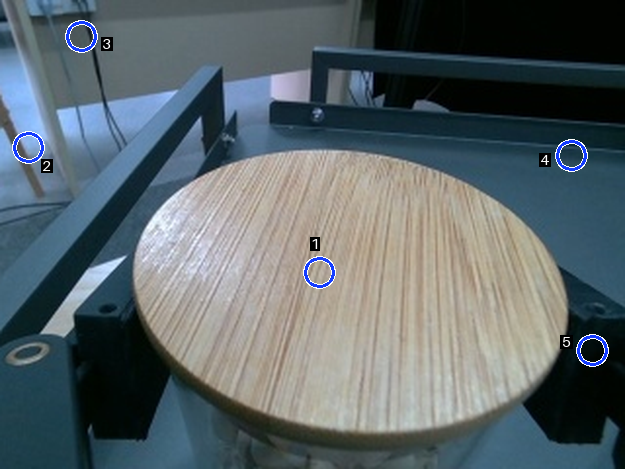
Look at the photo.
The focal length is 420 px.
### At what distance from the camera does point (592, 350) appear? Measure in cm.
7.6 cm

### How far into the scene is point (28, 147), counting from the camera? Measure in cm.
173.4 cm

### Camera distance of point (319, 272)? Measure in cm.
7.3 cm

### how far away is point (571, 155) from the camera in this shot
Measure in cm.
28.8 cm

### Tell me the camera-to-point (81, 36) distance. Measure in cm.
115.0 cm

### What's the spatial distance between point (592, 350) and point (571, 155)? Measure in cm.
25.6 cm

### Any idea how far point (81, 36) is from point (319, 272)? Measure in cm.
138.4 cm

